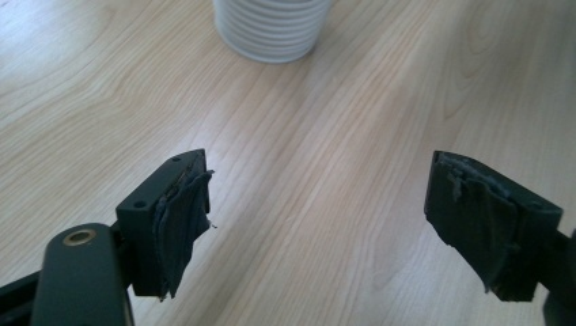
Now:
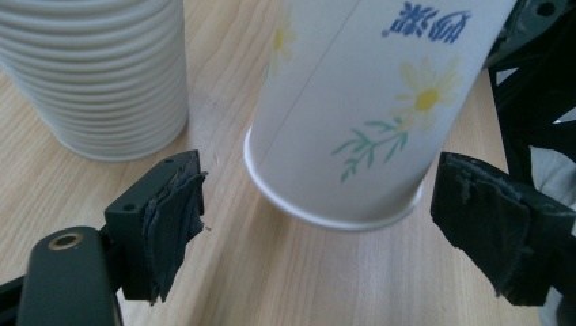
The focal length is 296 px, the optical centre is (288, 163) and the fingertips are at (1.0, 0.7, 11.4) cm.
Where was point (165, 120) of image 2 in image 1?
[301, 34]
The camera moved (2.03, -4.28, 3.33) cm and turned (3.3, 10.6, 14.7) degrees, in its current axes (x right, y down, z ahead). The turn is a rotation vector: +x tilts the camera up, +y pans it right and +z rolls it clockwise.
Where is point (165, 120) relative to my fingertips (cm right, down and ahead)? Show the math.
In image 1: (301, 34)
Lens distortion: small
Corrected for the turn = (301, 34) rotated by (-3.3, -10.6, -14.7) degrees = (216, 59)
Shift in y = 59 - 120 = -61 px
Pixels from centre = 59 - 163 = -104 px
Depth = (focal length * move down - pixels from centre * move ahead) / shift = (296 * (-4.28) - (-104) * 3.33) / (-61) = (-1266.88 - (-346.32)) / (-61) = -920.56 / (-61) = 15.1 cm
Right of the camera = (x - centre x) * depth / focal length = (165 - 288) * 15.1 / 296 = -6.3 cm
Down from the camera = (y - centre y) * depth / focal length = (120 - 163) * 15.1 / 296 = -2.2 cm
From the fingertips = (right, down, depth) - fingertips = (-6.3, -2.2, 15.1) - (1.0, 0.7, 11.4) = (-7.3, -2.9, 3.7) cm
Would the fingertips close on that exact spot? no
